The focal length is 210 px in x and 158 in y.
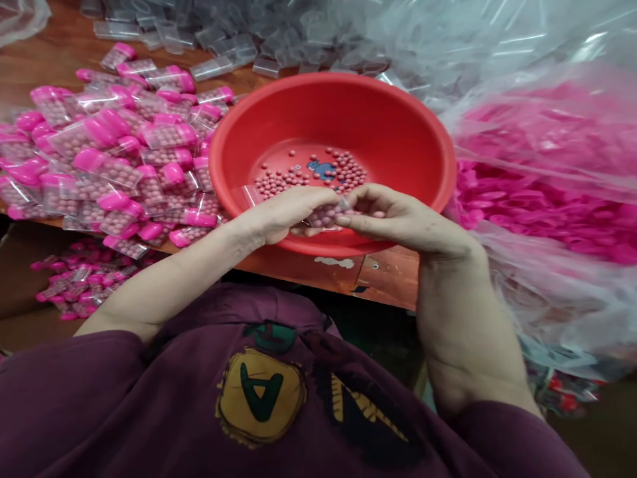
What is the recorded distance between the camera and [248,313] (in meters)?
0.33

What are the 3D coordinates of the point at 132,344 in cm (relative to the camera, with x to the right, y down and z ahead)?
(-17.7, 13.8, 16.6)

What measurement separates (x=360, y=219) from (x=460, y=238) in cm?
9.5

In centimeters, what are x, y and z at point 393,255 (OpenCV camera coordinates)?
(13.2, 3.9, 45.0)

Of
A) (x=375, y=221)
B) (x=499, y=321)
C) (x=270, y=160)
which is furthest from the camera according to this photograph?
(x=270, y=160)

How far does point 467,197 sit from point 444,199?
156 mm

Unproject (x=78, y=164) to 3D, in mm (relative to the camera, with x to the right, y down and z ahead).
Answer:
(-275, -116, 177)

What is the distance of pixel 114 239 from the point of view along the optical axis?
0.27 meters

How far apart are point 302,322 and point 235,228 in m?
0.26

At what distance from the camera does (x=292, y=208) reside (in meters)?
0.20

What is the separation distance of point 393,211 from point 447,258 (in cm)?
8.6

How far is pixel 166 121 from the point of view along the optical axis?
0.26 m

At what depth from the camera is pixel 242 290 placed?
1.282ft

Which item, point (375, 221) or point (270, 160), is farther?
point (270, 160)

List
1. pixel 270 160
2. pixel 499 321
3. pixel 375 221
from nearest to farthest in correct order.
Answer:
pixel 375 221, pixel 499 321, pixel 270 160

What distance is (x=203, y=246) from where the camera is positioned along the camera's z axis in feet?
0.66

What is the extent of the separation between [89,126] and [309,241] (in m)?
0.32

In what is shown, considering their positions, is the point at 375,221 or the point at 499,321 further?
the point at 499,321

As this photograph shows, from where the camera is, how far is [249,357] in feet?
0.67

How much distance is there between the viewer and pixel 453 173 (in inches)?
13.79

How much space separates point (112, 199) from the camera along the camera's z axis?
0.706 feet

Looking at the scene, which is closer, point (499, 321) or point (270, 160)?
point (499, 321)

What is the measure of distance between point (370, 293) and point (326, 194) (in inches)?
11.30
